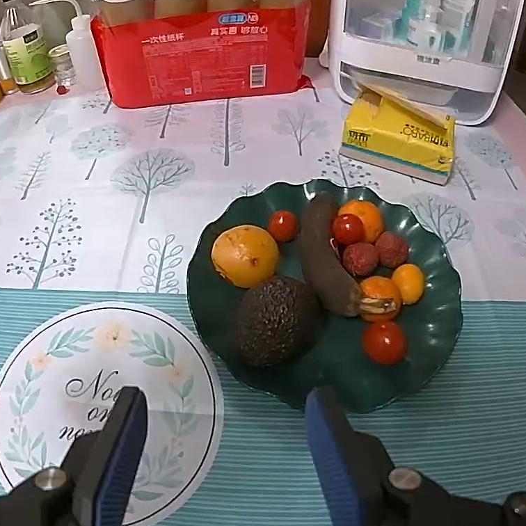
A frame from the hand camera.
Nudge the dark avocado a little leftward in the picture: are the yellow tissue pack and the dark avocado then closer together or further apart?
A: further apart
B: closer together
A: further apart

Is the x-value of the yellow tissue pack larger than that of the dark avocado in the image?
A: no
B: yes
B: yes

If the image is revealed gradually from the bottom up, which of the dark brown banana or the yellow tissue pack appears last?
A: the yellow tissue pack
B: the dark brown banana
A: the yellow tissue pack

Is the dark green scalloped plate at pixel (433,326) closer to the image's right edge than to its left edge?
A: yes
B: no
A: yes

